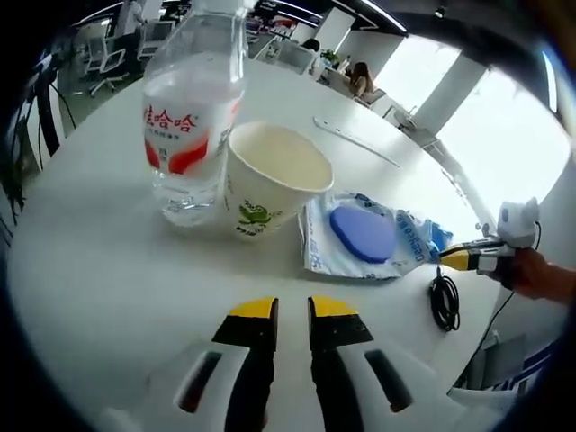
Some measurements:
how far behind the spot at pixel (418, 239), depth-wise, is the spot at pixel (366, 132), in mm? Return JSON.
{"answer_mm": 291}
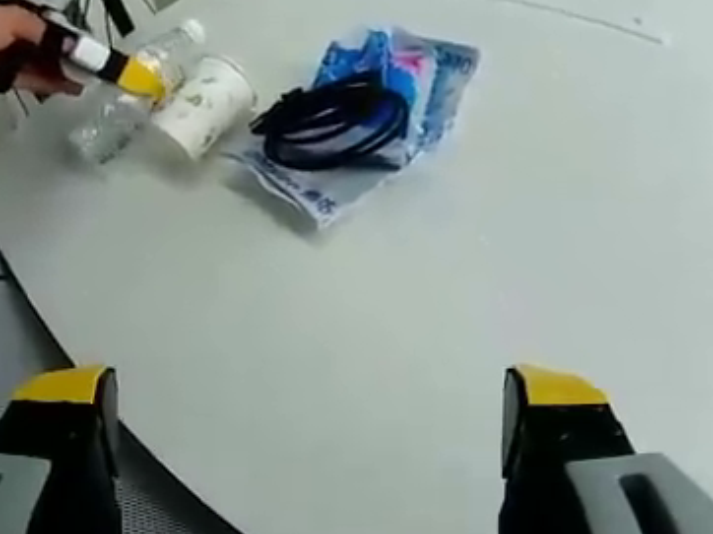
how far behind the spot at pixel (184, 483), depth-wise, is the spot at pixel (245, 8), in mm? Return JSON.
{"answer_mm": 291}
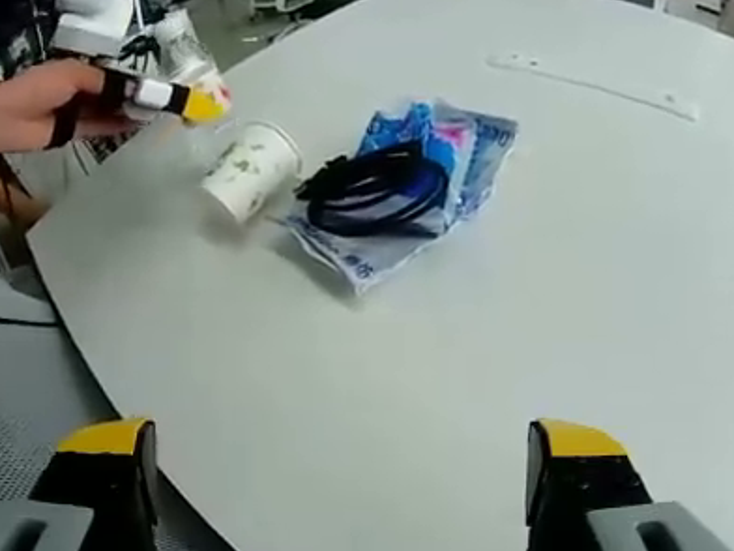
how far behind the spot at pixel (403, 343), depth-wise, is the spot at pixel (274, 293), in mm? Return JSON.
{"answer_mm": 43}
